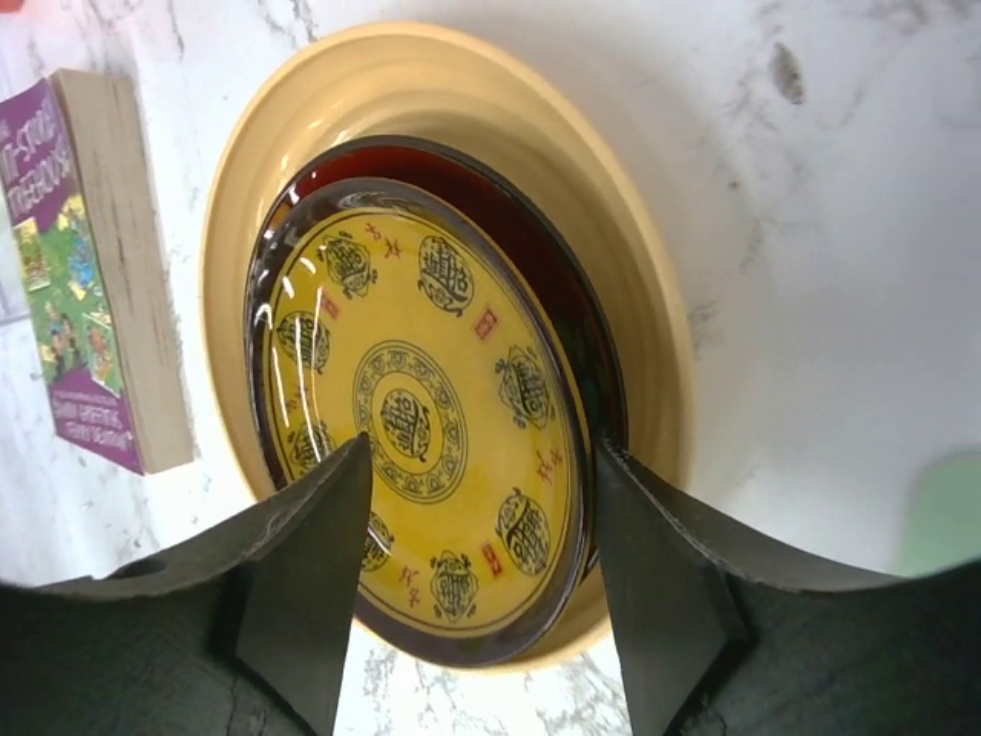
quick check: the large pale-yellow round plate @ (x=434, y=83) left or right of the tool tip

Left.

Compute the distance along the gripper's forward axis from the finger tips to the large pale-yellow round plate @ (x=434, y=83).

Approx. 84 millimetres.

